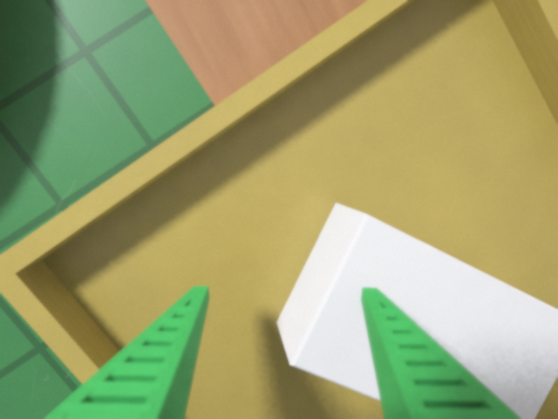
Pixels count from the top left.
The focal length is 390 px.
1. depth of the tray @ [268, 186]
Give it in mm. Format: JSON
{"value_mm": 136}
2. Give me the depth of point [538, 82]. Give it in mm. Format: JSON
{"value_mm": 143}
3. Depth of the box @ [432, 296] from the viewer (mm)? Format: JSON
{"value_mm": 114}
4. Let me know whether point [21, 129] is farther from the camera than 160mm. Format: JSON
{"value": false}
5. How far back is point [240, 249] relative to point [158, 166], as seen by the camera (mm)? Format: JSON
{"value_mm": 23}
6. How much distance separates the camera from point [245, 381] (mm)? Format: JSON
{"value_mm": 143}
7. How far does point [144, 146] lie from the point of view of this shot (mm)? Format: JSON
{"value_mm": 132}
